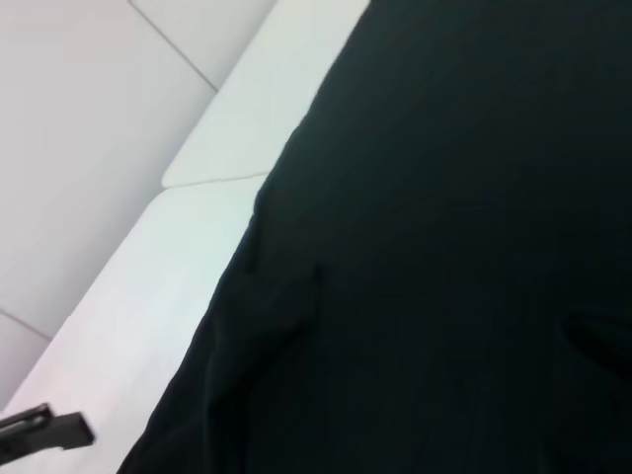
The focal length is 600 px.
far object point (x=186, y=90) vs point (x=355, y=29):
point (x=186, y=90)
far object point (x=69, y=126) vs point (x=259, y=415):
point (x=69, y=126)
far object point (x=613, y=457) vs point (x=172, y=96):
point (x=172, y=96)
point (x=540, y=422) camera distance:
26.7 cm
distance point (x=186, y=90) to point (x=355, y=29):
27.9 cm
